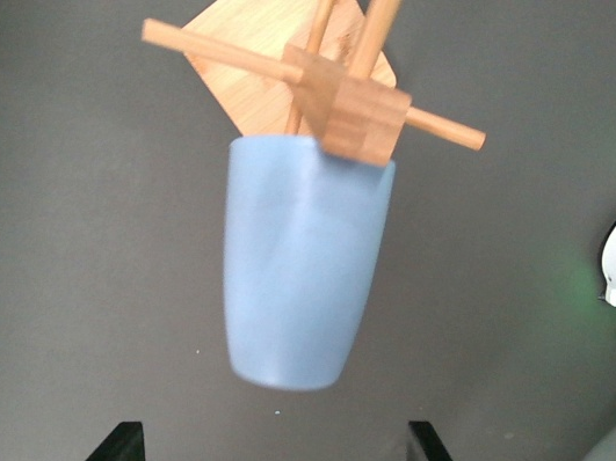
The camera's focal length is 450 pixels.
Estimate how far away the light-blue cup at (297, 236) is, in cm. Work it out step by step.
Actual size ≈ 10.5 cm
Edge pixels: (269, 386), (315, 141)
Size in the image = √((315 - 269)² + (386 - 141)²) = 249 px
Depth = focal length × actual size / size in the image = 450 × 10.5 / 249 = 19.0 cm
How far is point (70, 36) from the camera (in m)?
0.42
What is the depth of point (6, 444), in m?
0.67
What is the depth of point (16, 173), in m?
0.48
